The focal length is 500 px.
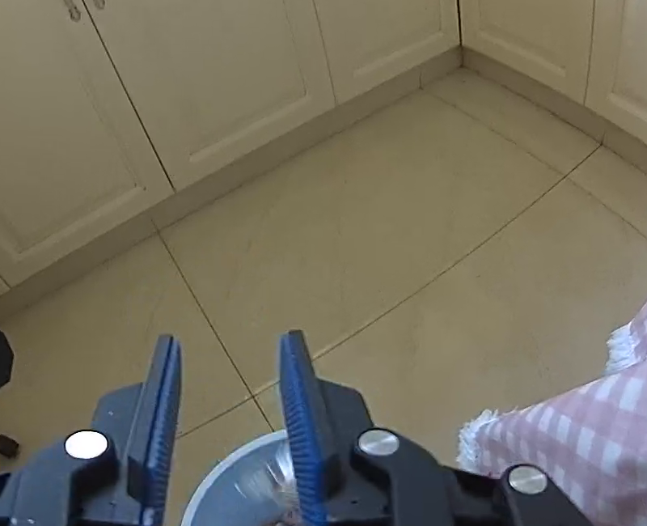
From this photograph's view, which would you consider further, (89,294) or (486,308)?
(89,294)

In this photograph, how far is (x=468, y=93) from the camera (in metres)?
1.203

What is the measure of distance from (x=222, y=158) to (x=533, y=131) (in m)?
0.724

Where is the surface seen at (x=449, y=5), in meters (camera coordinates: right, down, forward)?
(0.345, -0.633, 1.118)

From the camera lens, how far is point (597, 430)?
0.168 metres

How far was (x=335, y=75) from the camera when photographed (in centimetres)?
106.0

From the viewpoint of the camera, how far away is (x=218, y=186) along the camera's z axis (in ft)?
3.539

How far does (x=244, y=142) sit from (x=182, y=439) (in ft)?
2.033

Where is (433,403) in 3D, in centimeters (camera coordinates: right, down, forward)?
(17.4, 21.5, 73.8)

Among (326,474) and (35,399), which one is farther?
(35,399)

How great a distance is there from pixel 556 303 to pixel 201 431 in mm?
634

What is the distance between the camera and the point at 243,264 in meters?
0.972

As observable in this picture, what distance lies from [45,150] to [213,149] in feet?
1.153

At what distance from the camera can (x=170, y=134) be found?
0.925 meters

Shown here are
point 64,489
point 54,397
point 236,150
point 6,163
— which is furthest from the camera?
point 236,150

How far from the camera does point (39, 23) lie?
63.8 centimetres

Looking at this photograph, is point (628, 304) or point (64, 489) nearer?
point (64, 489)

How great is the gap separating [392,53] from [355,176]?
0.326 meters

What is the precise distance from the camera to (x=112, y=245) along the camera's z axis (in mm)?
1014

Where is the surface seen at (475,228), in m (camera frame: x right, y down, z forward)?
(0.296, -0.062, 0.935)

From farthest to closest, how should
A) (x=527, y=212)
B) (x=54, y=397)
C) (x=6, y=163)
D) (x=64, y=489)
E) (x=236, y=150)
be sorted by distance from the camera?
1. (x=236, y=150)
2. (x=527, y=212)
3. (x=54, y=397)
4. (x=6, y=163)
5. (x=64, y=489)

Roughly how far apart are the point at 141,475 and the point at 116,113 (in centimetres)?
88.5

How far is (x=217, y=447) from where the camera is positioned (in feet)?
2.425
